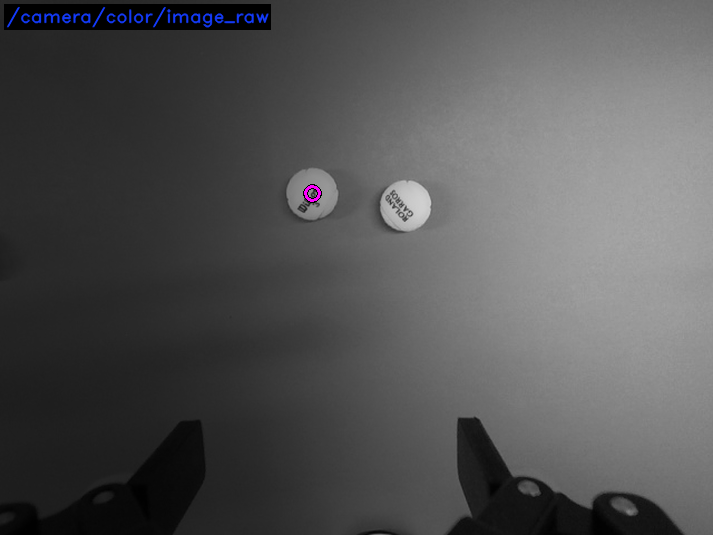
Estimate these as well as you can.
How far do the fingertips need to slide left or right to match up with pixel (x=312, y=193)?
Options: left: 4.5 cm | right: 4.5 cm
left: 4.5 cm

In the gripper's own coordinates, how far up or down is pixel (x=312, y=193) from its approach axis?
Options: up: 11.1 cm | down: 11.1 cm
up: 11.1 cm

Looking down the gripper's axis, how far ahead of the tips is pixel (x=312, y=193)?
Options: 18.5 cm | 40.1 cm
40.1 cm

